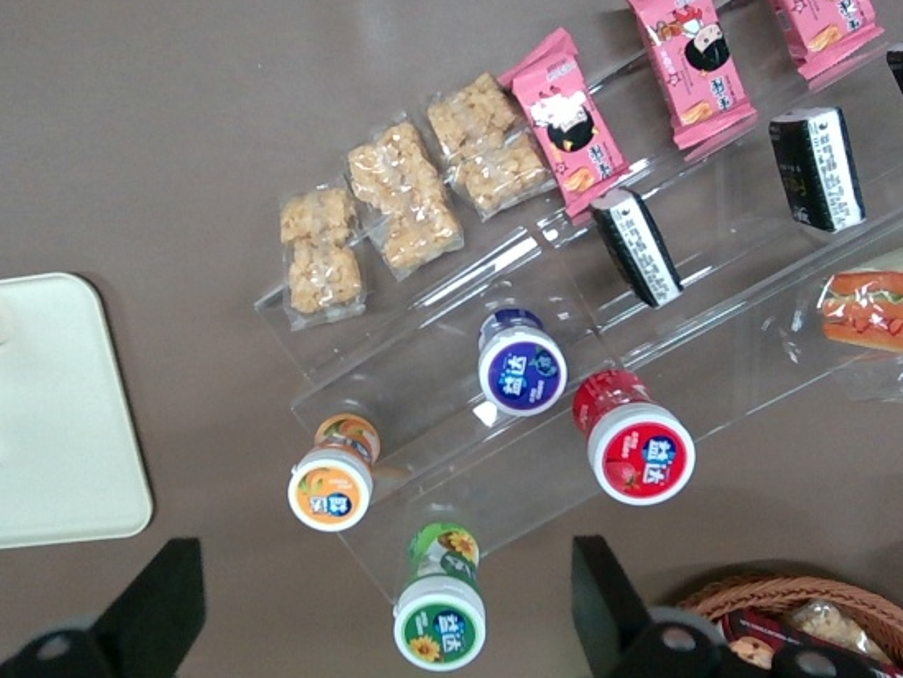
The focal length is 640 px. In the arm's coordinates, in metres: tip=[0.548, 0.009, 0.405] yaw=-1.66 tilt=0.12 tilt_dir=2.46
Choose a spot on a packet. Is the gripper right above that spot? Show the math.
Packet: at (706, 94)
Going straight down, the gripper lands at: (456, 279)
Gap right in the picture ≈ 0.182 m
Gap up in the picture ≈ 0.142 m
Picture right, in the arm's axes = (cos(yaw), sin(yaw)) = (cos(-1.66), sin(-1.66)) = (-0.089, -0.996)
Picture up, in the arm's axes = (-sin(yaw), cos(yaw)) = (0.996, -0.089)
Move = gap right × picture right + gap up × picture up = 0.182 × (-0.089, -0.996) + 0.142 × (0.996, -0.089) = (0.125, -0.194) m
Goal = tip + move = (0.548, 0.009) + (0.125, -0.194) = (0.673, -0.185) m
Length of the move = √(0.125² + (-0.194)²) = 0.231 m
Lined up (within 0.02 m)? 0.231 ≥ 0.02, so no
